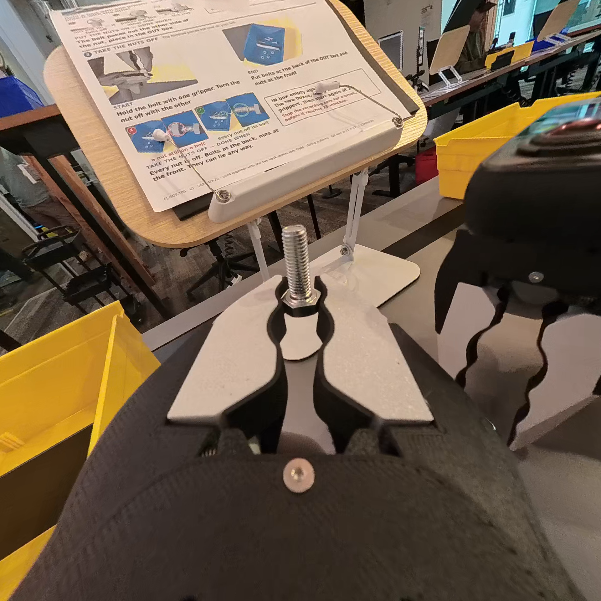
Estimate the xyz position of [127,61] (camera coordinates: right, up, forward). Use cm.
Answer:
(-16.2, 22.4, 23.6)

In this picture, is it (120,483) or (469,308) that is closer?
(120,483)

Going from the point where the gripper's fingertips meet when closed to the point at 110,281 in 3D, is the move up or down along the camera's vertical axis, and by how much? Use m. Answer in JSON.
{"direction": "up", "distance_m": 0.115}

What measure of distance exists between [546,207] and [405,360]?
0.06 m

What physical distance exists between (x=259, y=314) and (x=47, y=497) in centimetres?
25.9

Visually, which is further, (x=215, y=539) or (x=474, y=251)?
(x=474, y=251)

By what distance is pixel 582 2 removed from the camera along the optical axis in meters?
3.48

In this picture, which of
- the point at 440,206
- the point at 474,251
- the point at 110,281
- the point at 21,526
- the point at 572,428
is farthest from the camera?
the point at 110,281

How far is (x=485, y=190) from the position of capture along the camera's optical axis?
74 millimetres

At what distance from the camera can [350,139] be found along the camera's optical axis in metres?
0.23

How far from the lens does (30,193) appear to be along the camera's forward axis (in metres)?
2.04

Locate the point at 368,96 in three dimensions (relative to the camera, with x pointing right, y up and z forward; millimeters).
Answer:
(74, 222, 274)

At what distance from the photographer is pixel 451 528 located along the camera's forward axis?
0.04m

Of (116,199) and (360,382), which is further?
(116,199)

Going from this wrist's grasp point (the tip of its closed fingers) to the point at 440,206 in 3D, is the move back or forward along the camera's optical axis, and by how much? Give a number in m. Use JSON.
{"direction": "forward", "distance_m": 0.330}

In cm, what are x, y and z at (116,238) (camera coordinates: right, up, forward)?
(-152.1, 51.6, 208.5)

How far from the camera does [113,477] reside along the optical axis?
0.171ft

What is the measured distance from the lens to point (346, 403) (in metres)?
0.07

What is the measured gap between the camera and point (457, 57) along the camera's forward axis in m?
2.03

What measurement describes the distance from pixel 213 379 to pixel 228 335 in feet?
0.06

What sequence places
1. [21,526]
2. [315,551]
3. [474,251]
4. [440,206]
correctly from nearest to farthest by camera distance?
[315,551]
[474,251]
[21,526]
[440,206]

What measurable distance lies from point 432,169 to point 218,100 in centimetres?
266.6

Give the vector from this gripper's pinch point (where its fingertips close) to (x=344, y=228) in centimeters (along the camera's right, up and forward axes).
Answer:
(8.9, 13.5, 36.9)

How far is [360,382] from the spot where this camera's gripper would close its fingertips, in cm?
8.0

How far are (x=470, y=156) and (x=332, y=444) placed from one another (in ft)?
1.54

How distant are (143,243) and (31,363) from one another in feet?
12.71

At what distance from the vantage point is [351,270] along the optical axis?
1.263ft
